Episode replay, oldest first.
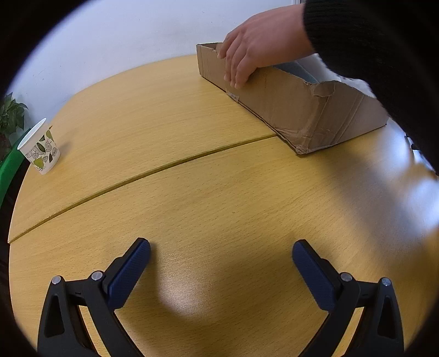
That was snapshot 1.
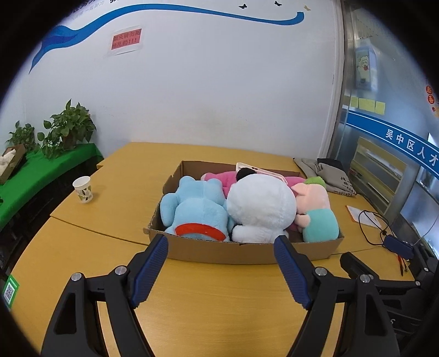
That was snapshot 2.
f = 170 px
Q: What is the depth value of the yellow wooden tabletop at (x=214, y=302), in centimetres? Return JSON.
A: {"value_cm": 26.3}
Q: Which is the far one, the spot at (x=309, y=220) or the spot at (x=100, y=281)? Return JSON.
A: {"value": "spot at (x=309, y=220)"}
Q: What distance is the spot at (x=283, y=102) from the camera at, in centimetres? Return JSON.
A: {"value_cm": 85.7}
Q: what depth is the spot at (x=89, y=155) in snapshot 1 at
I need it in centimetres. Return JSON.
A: {"value_cm": 19.1}
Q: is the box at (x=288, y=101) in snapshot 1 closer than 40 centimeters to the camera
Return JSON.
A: {"value": true}
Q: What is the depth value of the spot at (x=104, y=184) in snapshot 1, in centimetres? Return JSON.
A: {"value_cm": 16.2}
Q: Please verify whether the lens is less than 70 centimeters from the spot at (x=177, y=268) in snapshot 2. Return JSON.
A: {"value": true}
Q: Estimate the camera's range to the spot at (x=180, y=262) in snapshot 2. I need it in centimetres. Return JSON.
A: {"value_cm": 33.1}
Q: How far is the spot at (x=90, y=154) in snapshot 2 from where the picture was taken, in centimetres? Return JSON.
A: {"value_cm": 93.9}
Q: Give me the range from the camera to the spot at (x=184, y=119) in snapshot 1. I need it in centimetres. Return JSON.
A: {"value_cm": 22.8}
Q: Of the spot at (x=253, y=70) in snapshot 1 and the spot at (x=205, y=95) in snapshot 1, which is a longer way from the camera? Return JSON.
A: {"value": "spot at (x=205, y=95) in snapshot 1"}
